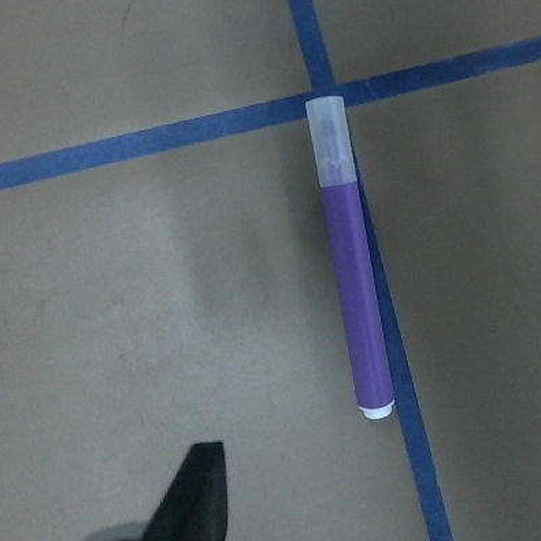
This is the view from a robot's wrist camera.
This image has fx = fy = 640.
Operator: Which side of the fingers is the purple pen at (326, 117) on, and how far over, in cm? Answer in a sentence.
Robot: In the left-right direction, the purple pen is displaced from the claw by 2.7 cm left.
Operator: Tell me whether the purple pen is above or below the gripper axis in the wrist view, and how far. Give it in cm. Answer in a sentence.
Robot: The up/down offset of the purple pen from the tool axis, in the end effector's frame, is 9.1 cm up.
Operator: What's the approach distance from the fingertips to the purple pen, in cm? Answer in a sentence.
Robot: To be level with the purple pen, the gripper must still advance 10.6 cm.
